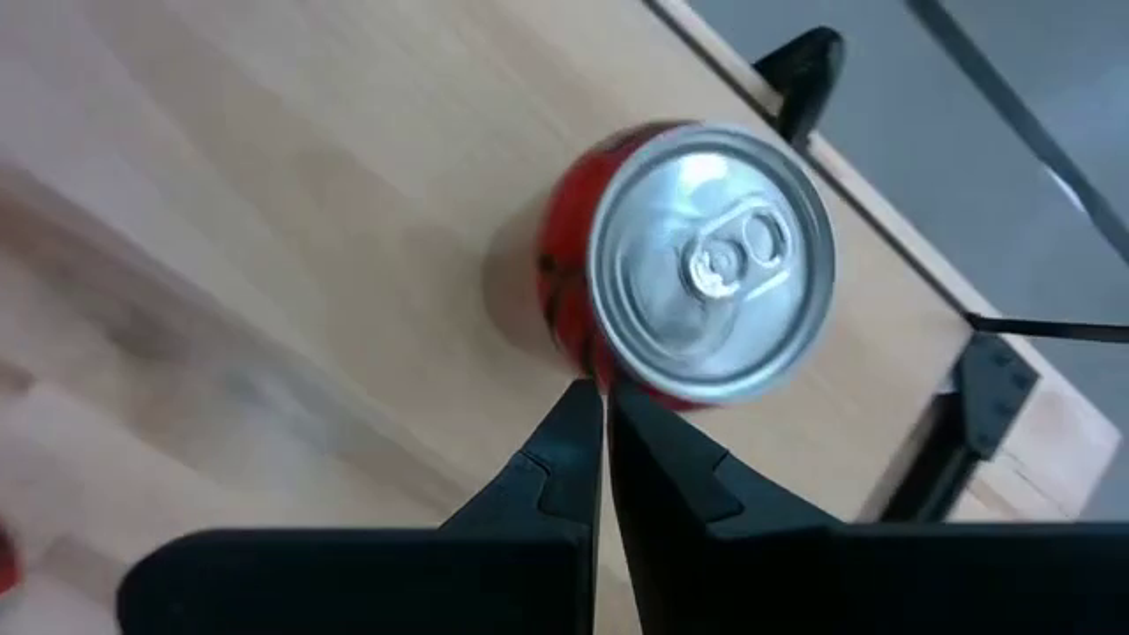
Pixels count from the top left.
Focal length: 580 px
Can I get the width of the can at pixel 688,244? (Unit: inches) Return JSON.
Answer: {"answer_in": 2.5}
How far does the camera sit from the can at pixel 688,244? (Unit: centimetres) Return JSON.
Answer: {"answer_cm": 11.3}
